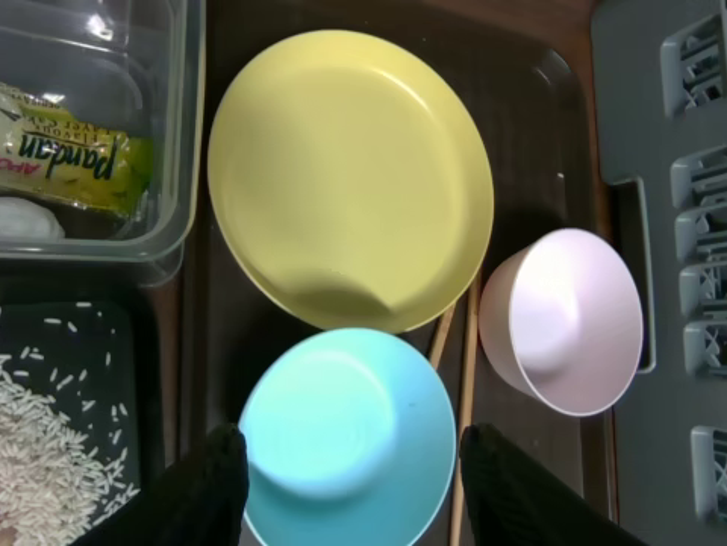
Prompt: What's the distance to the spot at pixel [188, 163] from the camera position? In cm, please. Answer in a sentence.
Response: The estimated depth of the spot at pixel [188, 163] from the camera is 17 cm.

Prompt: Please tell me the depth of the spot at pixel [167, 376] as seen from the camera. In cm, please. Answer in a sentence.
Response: The depth of the spot at pixel [167, 376] is 25 cm.

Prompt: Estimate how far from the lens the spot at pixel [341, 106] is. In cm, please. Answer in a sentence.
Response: The estimated depth of the spot at pixel [341, 106] from the camera is 31 cm.

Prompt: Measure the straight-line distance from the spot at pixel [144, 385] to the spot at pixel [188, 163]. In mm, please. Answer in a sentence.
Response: Between the spot at pixel [144, 385] and the spot at pixel [188, 163], the distance is 131 mm.

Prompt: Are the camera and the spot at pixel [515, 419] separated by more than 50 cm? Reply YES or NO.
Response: NO

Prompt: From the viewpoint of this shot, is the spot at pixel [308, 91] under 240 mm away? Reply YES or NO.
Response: NO

